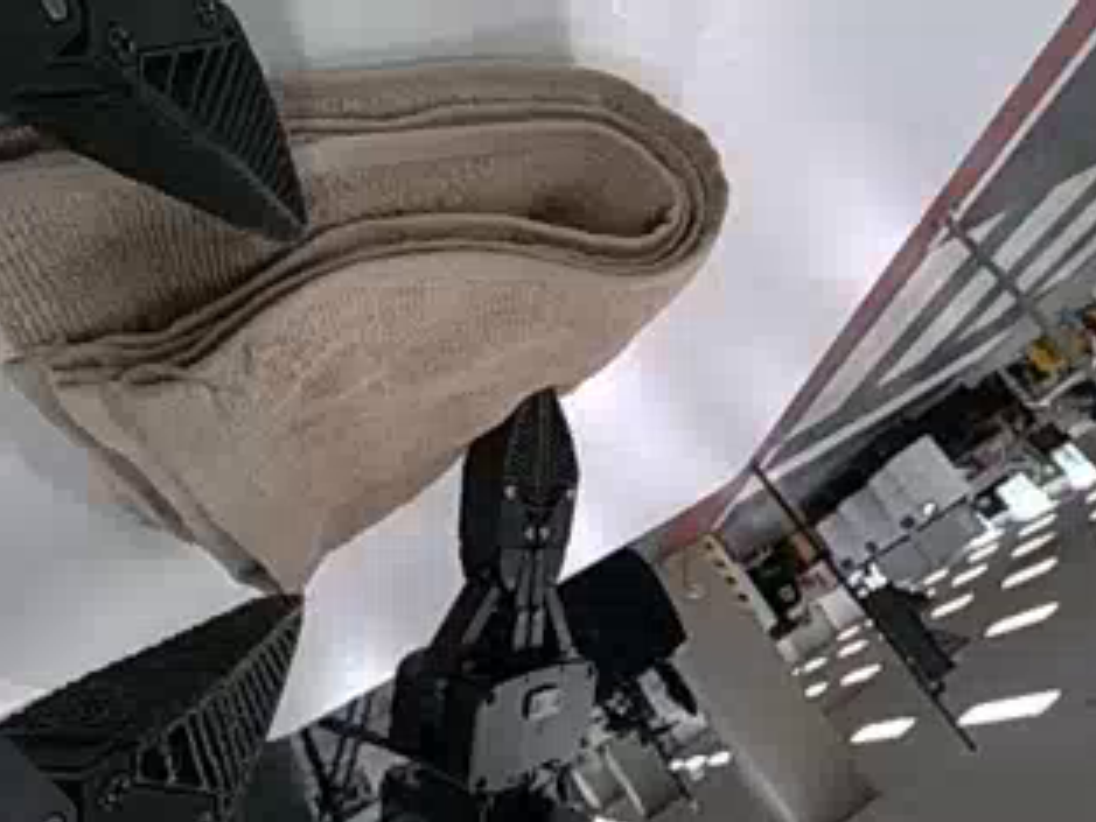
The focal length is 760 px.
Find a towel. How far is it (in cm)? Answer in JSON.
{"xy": [274, 379], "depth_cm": 25.3}
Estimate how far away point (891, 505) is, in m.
8.29
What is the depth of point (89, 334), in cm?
21.2
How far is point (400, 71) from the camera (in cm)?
20.2
